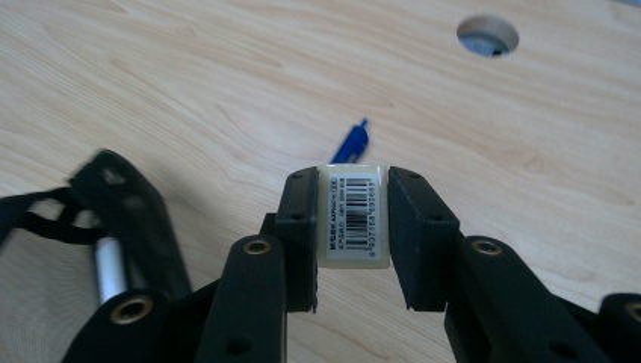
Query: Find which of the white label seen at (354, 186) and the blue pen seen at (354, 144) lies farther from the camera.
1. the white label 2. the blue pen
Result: 2
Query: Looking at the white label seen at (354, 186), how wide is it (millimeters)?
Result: 16 mm.
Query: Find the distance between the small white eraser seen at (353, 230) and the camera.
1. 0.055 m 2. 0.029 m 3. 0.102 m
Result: 3
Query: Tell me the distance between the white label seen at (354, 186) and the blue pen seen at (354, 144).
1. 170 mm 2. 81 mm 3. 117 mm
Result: 3
